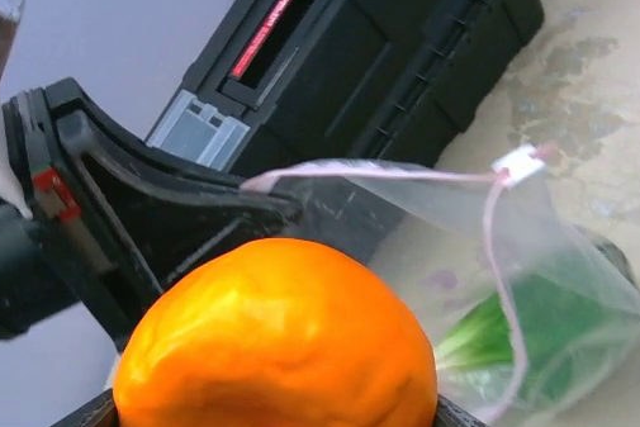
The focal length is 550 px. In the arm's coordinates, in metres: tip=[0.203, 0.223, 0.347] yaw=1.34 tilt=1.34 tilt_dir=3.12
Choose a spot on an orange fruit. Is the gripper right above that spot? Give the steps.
Orange fruit: at (275, 384)
Where the gripper would land: (274, 400)
Offset right in the image: about 0.028 m
Offset up in the image: about -0.009 m, ignoring height (the point only appears above the landing spot because of the viewpoint)
Image right, in the arm's axes = (cos(yaw), sin(yaw)) = (cos(1.34), sin(1.34)) = (0.229, 0.973)
Image up, in the arm's axes = (-sin(yaw), cos(yaw)) = (-0.973, 0.229)
Move = offset right * image right + offset up * image up = 0.028 * (0.229, 0.973) + (-0.009) * (-0.973, 0.229) = (0.015, 0.025) m
New position = tip + move = (0.203, 0.223) + (0.015, 0.025) = (0.218, 0.248) m
Length of the move = sqrt(0.015^2 + 0.025^2) = 0.029 m
Lined up (within 0.02 m)? 0.029 >= 0.02, so no
